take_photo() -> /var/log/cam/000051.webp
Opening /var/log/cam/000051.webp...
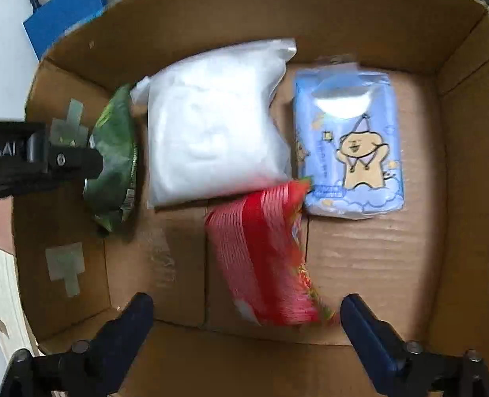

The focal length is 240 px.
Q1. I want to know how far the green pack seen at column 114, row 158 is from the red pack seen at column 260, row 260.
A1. 12.6 cm

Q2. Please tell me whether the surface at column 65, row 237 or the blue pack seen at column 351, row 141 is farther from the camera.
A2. the surface at column 65, row 237

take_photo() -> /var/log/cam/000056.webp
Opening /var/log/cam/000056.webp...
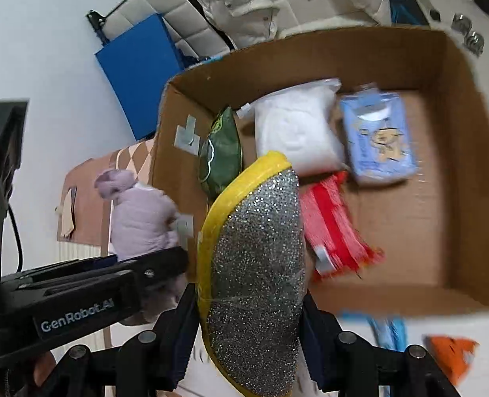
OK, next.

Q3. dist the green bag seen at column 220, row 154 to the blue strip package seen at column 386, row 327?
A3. 26.8 cm

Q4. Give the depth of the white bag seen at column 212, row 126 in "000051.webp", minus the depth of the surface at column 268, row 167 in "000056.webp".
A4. 4.7 cm

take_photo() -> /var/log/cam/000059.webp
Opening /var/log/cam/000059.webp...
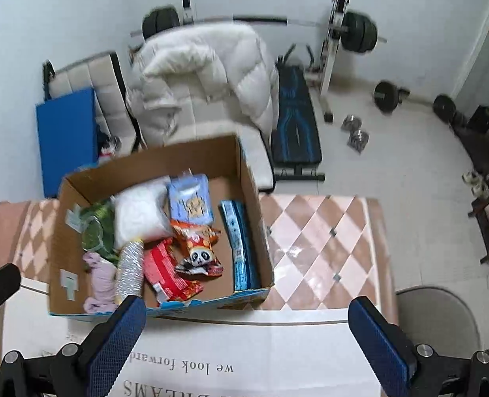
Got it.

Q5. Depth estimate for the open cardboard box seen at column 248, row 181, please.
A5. 35.5 cm

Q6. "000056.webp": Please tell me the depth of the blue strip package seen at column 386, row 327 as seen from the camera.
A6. 19.9 cm

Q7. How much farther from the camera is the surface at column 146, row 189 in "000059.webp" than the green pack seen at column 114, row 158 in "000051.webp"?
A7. 23.3 cm

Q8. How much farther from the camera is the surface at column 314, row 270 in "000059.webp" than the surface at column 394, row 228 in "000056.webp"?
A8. 14.0 cm

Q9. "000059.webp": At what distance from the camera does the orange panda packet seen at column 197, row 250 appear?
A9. 33.1 cm

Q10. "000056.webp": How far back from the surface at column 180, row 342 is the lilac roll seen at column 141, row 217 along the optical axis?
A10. 8.3 cm

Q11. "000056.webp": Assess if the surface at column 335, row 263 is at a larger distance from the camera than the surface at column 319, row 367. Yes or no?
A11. yes

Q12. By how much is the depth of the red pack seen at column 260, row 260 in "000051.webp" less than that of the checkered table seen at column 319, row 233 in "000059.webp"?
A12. 25.9 cm

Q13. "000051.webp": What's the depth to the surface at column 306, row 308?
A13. 14.3 cm

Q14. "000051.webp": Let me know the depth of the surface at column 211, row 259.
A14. 19.2 cm

